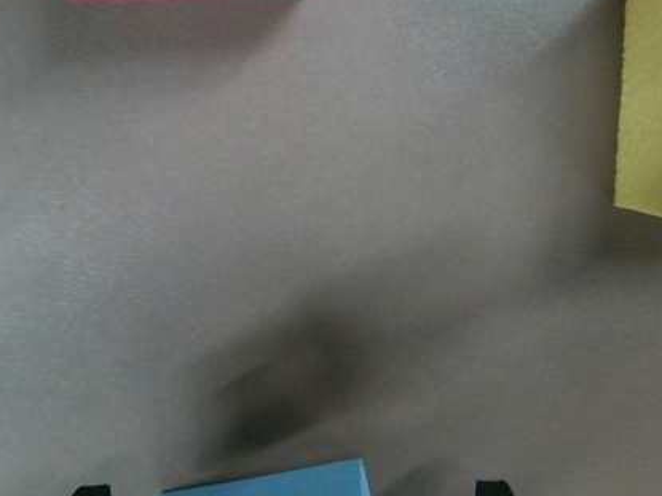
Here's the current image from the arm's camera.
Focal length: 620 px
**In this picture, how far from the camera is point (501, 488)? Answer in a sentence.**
It's roughly 0.138 m from the lens.

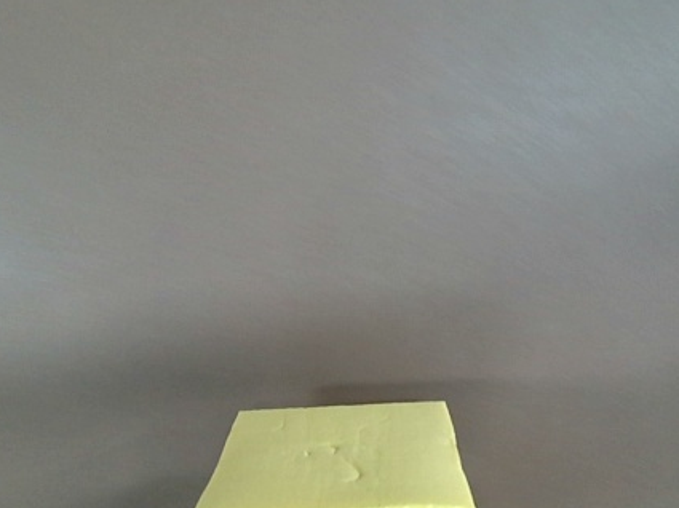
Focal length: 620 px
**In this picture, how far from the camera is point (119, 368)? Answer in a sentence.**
It's roughly 0.211 m from the lens.

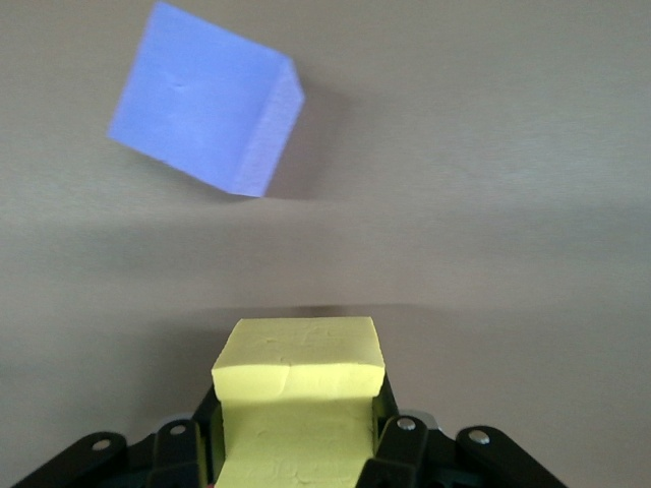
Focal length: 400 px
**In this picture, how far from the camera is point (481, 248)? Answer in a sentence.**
It's roughly 0.221 m from the lens.

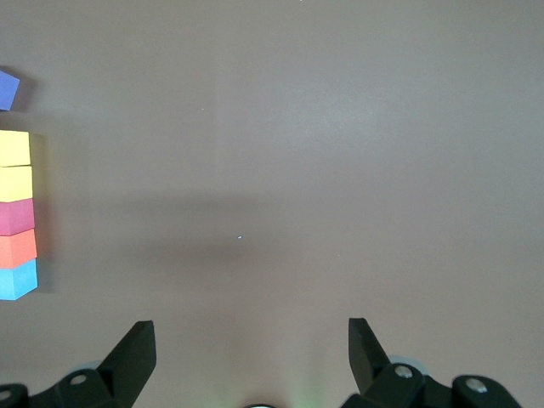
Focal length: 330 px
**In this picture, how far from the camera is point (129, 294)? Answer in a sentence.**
It's roughly 0.658 m from the lens.

